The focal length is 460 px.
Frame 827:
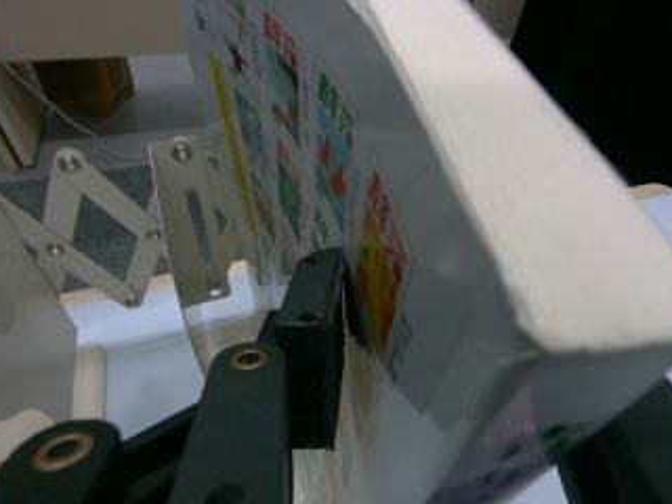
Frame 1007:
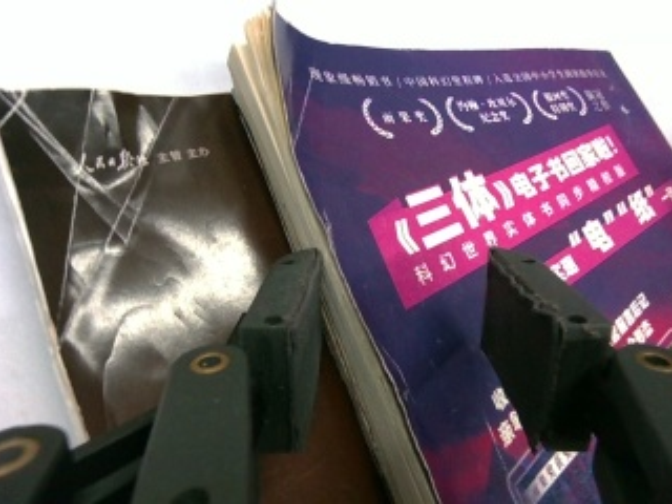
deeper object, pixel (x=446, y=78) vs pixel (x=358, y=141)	Pixel (x=446, y=78).
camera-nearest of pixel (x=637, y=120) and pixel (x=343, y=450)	Pixel (x=343, y=450).
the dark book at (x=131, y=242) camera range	11cm.
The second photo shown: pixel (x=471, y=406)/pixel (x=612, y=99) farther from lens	Pixel (x=612, y=99).
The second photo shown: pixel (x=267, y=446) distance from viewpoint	7cm.
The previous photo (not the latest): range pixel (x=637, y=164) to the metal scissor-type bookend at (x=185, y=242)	139cm.
